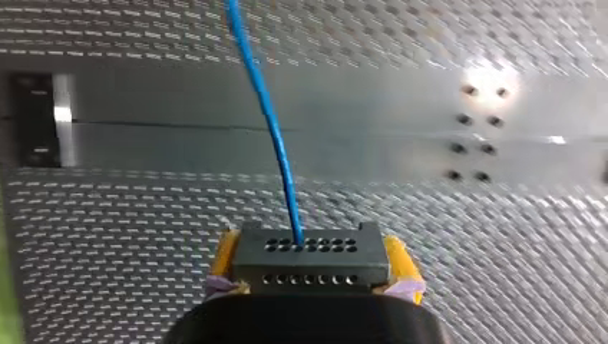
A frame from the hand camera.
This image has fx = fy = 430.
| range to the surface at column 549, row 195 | 47 cm |
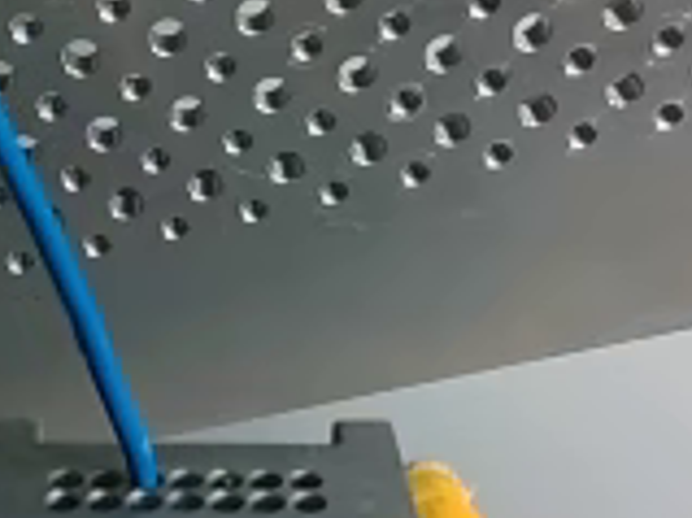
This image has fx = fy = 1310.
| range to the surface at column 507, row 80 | 31 cm |
